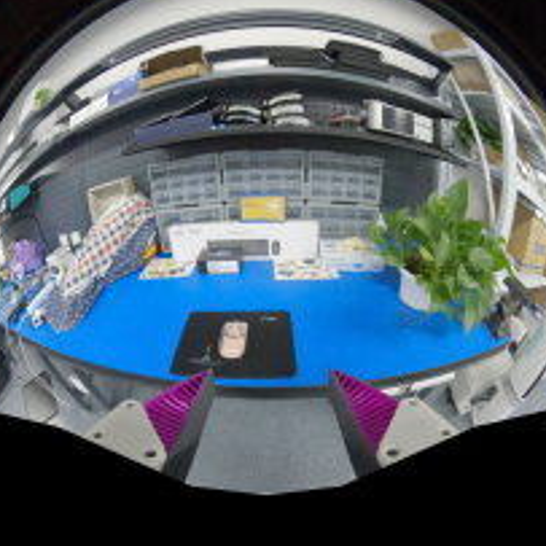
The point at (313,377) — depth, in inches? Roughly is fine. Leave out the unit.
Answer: 17
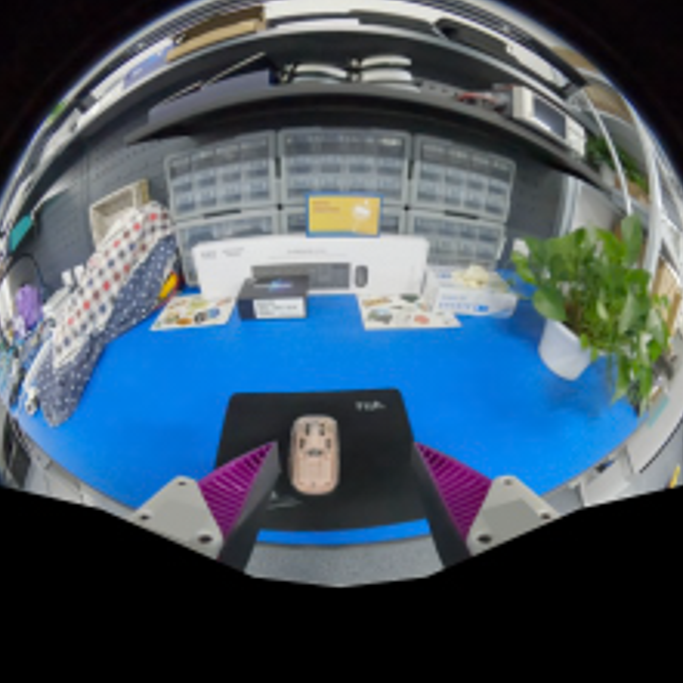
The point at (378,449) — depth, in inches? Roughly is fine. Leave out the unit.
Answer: 13
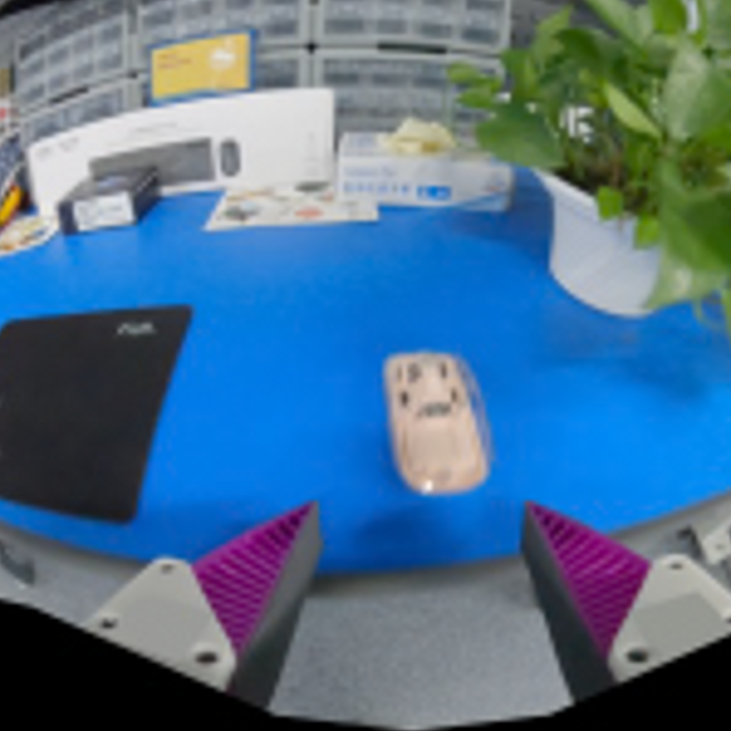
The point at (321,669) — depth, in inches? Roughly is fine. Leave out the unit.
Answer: 31
